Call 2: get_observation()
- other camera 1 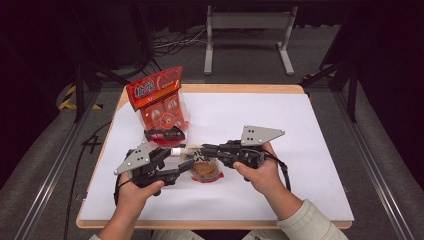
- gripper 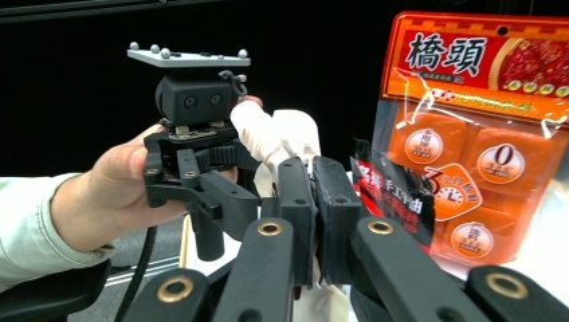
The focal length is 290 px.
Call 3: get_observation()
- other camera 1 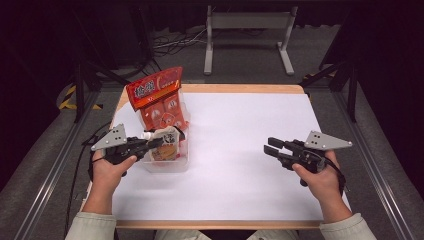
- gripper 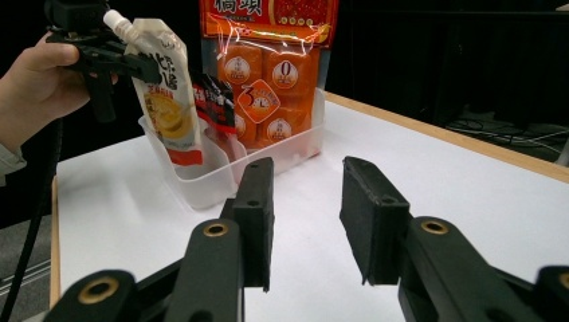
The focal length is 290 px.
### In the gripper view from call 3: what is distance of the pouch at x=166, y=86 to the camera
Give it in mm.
307

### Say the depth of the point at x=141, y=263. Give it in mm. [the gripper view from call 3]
297

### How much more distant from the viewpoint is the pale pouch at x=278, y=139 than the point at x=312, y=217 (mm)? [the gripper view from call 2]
46

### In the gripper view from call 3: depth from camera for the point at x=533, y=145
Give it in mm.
1617

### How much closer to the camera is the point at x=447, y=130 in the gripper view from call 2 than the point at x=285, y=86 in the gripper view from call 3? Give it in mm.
122

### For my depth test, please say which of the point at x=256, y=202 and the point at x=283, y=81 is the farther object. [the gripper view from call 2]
point at x=283, y=81

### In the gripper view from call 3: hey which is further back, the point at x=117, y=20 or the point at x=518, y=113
point at x=518, y=113

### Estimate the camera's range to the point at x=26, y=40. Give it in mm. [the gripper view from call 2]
902

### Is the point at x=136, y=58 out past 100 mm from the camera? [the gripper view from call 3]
Yep

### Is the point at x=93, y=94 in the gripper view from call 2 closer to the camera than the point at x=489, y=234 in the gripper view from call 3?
Nope

